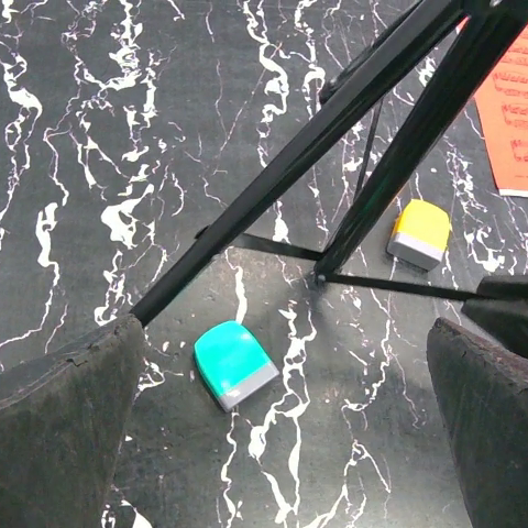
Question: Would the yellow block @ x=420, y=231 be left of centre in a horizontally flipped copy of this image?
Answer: yes

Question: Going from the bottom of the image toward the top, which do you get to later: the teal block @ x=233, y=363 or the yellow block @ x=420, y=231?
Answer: the yellow block

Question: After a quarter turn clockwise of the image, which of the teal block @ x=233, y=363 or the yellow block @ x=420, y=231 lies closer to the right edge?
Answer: the yellow block

